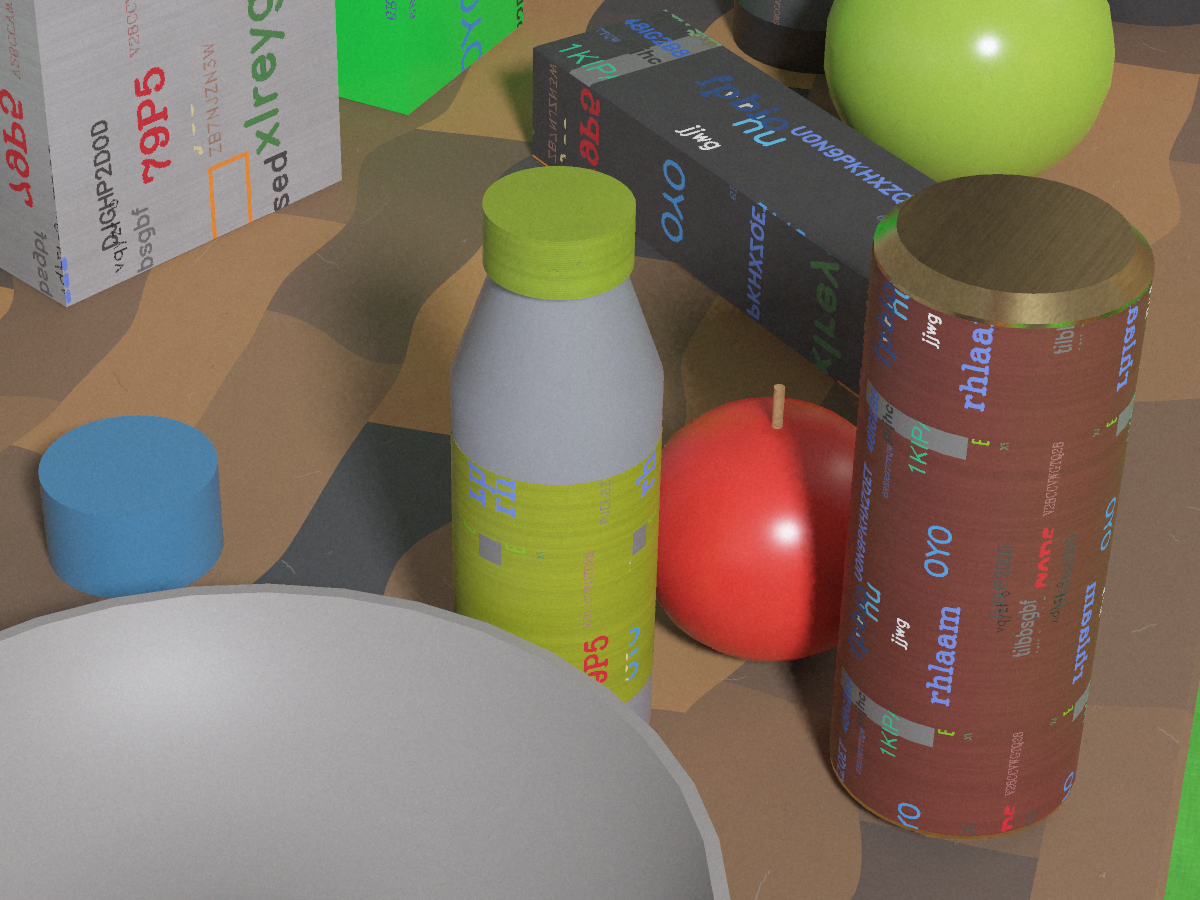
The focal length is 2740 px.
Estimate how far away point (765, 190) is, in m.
0.73
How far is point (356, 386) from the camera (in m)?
0.71
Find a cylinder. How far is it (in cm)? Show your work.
Pixel: (131, 506)
Opposite edges: (43, 515), (219, 495)
Size in pixels = √((219 - 43)² + (515 - 495)²) = 177 px
Real size ≈ 4.1 cm
Depth = focal length × real size / size in pixels = 2740 × 4.1 / 177 = 63.5 cm
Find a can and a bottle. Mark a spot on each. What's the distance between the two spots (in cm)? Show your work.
Can: pixel (984, 499), depth ≈ 52.1 cm
Bottle: pixel (560, 431), depth ≈ 53.9 cm
Difference in the image plane ≈ 8.2 cm
Depth difference = 53.9 - 52.1 = 1.8 cm
Total distance = √(difference in the image plane² + depth difference²) = √(8.2² + 1.8²) = 8.4 cm
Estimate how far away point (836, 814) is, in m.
0.58
